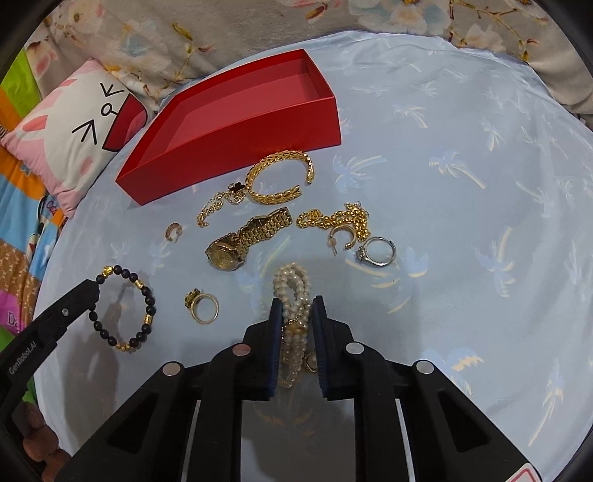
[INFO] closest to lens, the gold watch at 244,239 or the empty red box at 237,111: gold watch
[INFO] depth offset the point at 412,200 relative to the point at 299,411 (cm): 5
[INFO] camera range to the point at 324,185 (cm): 17
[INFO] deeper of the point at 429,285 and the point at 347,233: point at 347,233
